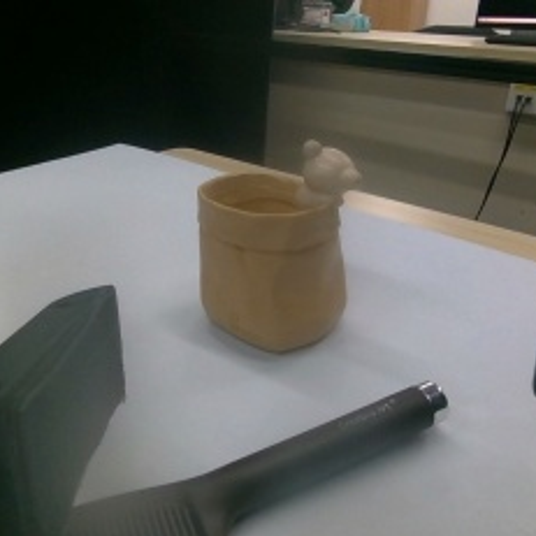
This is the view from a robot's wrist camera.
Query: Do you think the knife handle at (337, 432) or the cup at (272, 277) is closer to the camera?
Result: the knife handle
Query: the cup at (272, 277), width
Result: roughly 2.9 inches
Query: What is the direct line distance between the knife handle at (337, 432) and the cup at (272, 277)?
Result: roughly 3.3 inches
